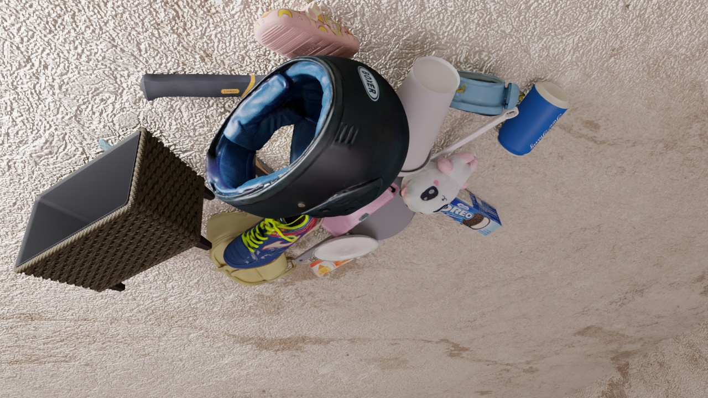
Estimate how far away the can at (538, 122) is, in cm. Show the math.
Opposite edges: (559, 86), (507, 150)
Physical size across the line of sight ≈ 16.7 cm
Size in the image = √((559 − 507)² + (150 − 86)²) = 82 px
Focal length ≈ 510 px
Distance = focal length × physical size ÷ size in the image = 510 × 16.7 ÷ 82 = 103.9 cm
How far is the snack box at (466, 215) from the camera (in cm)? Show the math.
Opposite edges: (453, 200), (500, 226)
Physical size across the line of sight ≈ 13.3 cm
Size in the image = √((500 − 453)² + (226 − 200)²) = 54 px
Distance = focal length × physical size ÷ size in the image = 510 × 13.3 ÷ 54 = 125.6 cm
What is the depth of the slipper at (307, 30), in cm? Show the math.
Opposite edges: (255, 39), (358, 39)
Physical size across the line of sight ≈ 16.0 cm
Size in the image = 358 − 255 = 103 px
Distance = focal length × physical size ÷ size in the image = 510 × 16.0 ÷ 103 = 79.2 cm
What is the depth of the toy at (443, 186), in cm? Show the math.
Opposite edges: (405, 203), (477, 160)
Physical size across the line of sight ≈ 18.1 cm
Size in the image = √((477 − 405)² + (203 − 160)²) = 84 px
Distance = focal length × physical size ÷ size in the image = 510 × 18.1 ÷ 84 = 109.9 cm
